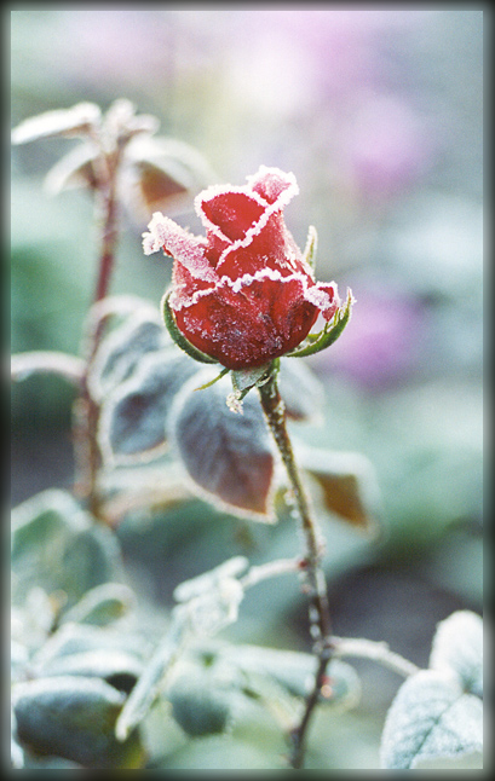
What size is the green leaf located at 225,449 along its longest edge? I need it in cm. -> Best guess, 3.8 centimetres.
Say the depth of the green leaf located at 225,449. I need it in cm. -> About 25.4 centimetres.
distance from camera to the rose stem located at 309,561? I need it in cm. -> Approximately 25.0 centimetres.
